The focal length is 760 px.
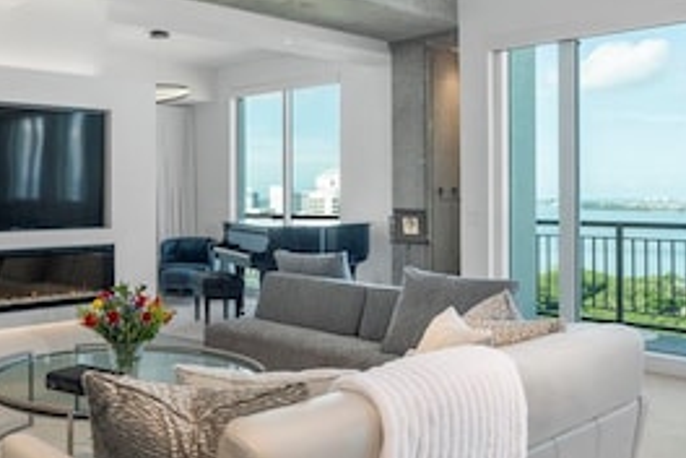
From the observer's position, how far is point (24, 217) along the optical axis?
4.59m

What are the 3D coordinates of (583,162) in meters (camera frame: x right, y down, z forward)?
(1.73, -0.52, 6.40)

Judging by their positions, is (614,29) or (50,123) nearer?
(50,123)

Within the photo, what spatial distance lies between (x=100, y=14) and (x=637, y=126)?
396cm

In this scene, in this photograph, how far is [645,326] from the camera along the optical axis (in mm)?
6355

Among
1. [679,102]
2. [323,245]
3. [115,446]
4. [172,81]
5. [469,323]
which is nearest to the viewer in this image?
[115,446]

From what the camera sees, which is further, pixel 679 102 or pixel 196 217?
pixel 196 217

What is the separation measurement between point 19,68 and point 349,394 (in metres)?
3.76

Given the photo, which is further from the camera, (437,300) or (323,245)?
(323,245)

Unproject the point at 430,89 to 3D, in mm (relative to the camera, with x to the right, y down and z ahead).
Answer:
(726, -1290, 7378)

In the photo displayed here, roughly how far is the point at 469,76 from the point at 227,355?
3.90 m

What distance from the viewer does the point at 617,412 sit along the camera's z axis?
2626 millimetres

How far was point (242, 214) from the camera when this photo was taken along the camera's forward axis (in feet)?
31.7

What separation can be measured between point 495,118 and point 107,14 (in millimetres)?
3381

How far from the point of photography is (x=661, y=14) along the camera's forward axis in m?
5.95

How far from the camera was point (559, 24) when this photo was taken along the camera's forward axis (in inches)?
251

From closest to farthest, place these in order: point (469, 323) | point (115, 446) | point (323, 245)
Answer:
1. point (115, 446)
2. point (469, 323)
3. point (323, 245)

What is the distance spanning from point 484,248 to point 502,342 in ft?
14.4

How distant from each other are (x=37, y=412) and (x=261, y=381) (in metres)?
1.43

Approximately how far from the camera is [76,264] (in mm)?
4919

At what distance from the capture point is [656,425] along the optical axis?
15.3 ft

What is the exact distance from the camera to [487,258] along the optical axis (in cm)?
689

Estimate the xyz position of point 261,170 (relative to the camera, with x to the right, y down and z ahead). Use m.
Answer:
(-1.07, -0.74, 9.56)
